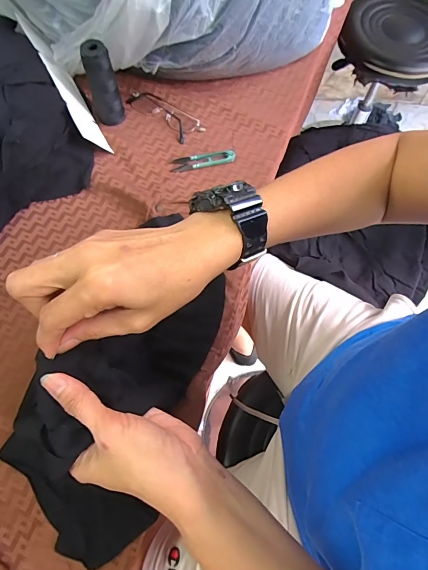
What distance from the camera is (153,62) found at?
0.514m

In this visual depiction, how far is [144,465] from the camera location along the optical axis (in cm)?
22.8

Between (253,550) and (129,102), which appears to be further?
(129,102)

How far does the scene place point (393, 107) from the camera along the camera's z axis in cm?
138.7

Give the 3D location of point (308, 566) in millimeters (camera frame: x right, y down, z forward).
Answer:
(72, 216, 267)

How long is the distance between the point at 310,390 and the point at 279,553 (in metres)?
0.205

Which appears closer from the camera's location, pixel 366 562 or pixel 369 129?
pixel 366 562

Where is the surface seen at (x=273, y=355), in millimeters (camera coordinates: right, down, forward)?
(97, 115, 567)

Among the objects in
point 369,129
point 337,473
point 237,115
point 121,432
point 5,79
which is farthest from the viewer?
point 369,129

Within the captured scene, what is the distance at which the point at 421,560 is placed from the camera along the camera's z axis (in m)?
0.209

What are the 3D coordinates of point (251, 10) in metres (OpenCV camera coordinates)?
(0.052, -0.376, 0.478)

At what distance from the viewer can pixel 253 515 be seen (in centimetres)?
25.6

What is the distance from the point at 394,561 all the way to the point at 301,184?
0.268 metres

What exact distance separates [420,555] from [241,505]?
0.113 meters

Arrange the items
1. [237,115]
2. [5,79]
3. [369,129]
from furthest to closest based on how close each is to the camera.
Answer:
1. [369,129]
2. [237,115]
3. [5,79]

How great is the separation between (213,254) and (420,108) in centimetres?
158.3

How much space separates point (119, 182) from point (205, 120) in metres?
0.184

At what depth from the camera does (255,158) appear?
55.0 cm

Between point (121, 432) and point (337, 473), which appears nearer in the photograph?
point (121, 432)

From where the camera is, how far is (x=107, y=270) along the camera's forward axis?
0.707 ft

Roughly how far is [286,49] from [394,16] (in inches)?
22.55

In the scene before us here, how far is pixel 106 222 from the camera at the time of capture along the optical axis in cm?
50.3

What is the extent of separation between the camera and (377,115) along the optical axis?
1.377 m
